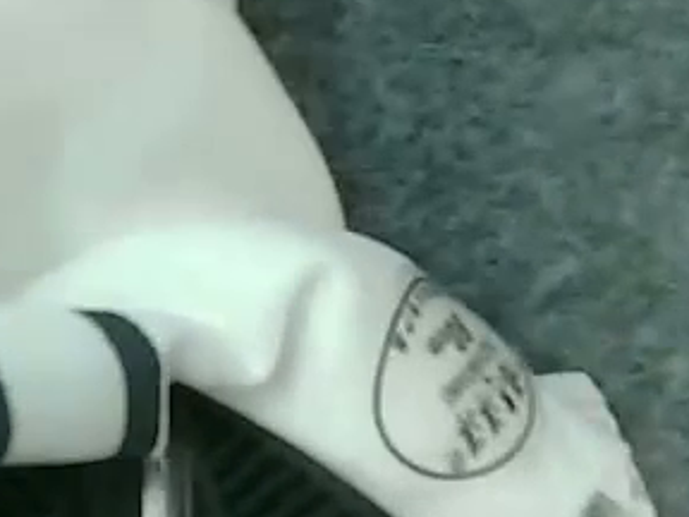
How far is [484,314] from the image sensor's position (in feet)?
0.562

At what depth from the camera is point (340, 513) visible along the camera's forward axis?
10.9 centimetres

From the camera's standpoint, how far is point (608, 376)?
180 mm

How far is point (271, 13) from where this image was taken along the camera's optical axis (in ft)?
0.473

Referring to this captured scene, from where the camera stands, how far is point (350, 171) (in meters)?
0.157

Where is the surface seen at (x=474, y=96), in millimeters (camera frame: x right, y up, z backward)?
(18, 23, -154)

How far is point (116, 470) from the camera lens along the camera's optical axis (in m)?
0.119

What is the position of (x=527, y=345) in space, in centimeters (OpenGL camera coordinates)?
(2.9, -1.4, -17.5)

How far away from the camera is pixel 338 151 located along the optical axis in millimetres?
155

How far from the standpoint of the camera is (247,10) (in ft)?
0.471

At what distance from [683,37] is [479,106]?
29mm

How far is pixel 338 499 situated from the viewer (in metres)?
0.112

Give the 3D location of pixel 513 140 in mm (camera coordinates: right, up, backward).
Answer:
(24, 17, -158)

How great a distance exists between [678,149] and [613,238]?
0.016 metres
